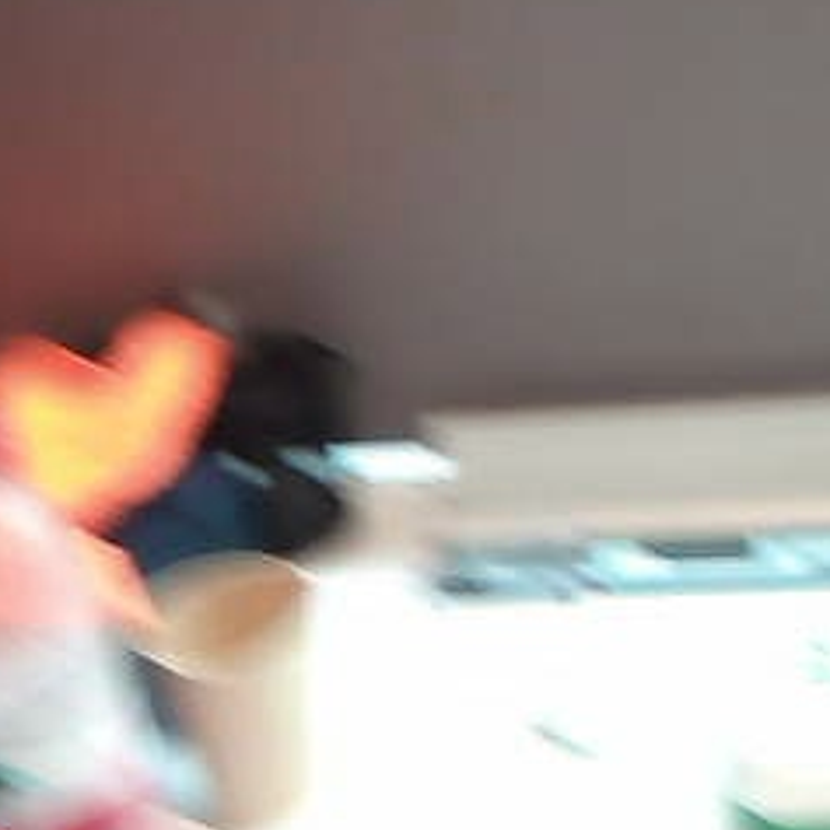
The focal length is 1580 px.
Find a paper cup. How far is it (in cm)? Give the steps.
Location: (229, 639)
Endpoints: (165, 690), (301, 692)
Span in the image = sqrt((301 - 165)^2 + (692 - 690)^2) = 136 px
True span ≈ 5.2 cm
Distance from the camera = focal length * true span / span in the image = 1580 * 5.2 / 136 = 60.4 cm
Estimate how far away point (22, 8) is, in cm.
79.1
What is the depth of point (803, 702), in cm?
58.4
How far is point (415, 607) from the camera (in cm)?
79.5
